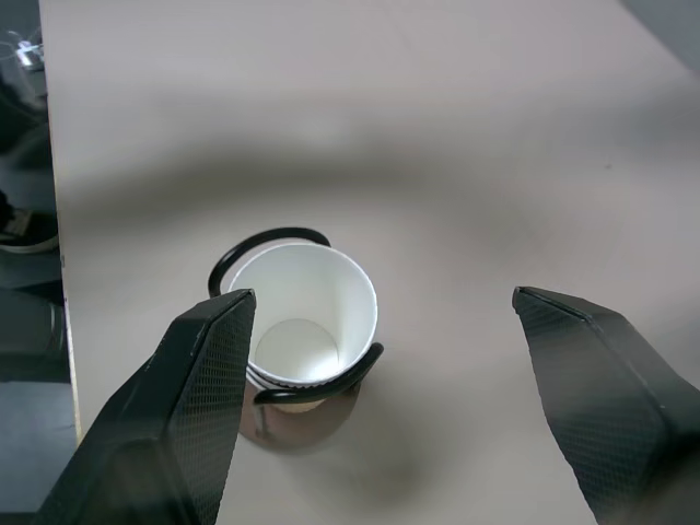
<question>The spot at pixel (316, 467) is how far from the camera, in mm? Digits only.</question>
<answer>280</answer>
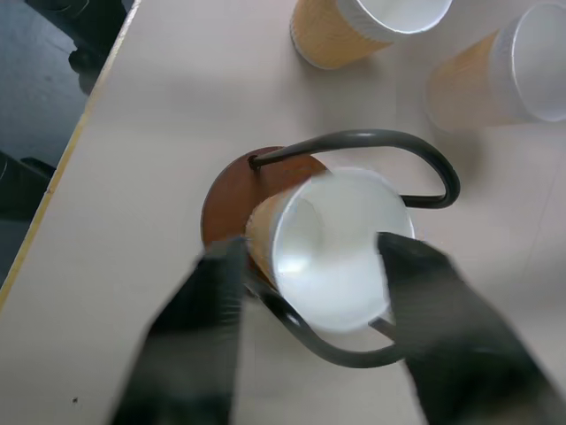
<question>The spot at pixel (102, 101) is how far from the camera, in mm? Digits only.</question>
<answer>214</answer>
